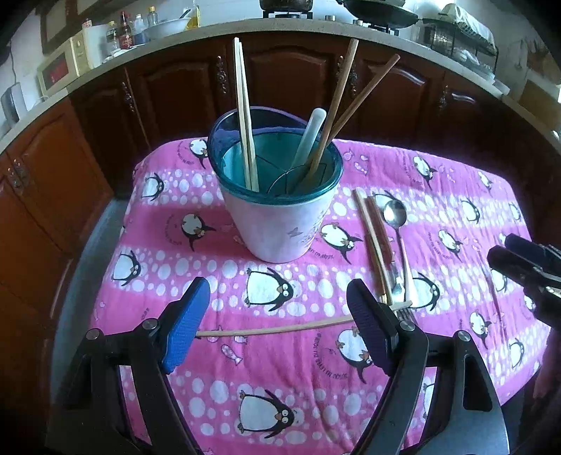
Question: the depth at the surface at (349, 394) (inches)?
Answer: Roughly 6.1 in.

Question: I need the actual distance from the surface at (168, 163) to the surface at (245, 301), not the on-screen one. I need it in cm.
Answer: Best guess: 26.3 cm.

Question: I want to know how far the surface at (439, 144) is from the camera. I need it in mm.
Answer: Approximately 730 mm.

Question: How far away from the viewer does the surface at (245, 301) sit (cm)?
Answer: Somewhere near 21.9 cm.

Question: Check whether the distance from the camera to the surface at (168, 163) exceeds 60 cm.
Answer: no

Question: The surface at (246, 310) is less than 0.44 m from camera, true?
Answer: yes

